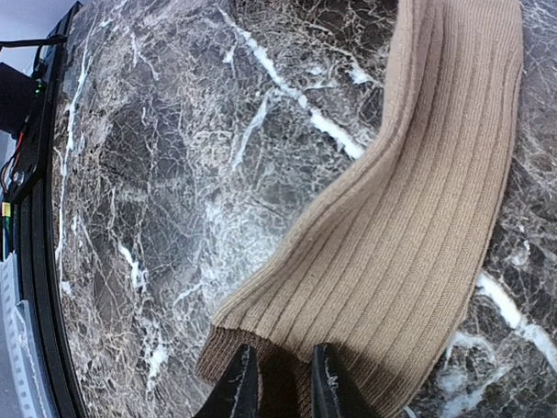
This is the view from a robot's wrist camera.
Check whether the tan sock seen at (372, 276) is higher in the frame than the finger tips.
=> Yes.
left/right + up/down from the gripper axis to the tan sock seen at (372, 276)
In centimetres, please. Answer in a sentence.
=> To center the tan sock seen at (372, 276) on the tool axis, the gripper moves 2.7 centimetres right and 2.4 centimetres up.
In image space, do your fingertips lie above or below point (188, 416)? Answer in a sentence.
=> In the 2D image, the fingertips are above point (188, 416).
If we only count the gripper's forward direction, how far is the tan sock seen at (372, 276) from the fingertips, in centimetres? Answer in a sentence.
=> The along-axis distance from the fingertips to the tan sock seen at (372, 276) works out to 1.3 centimetres.
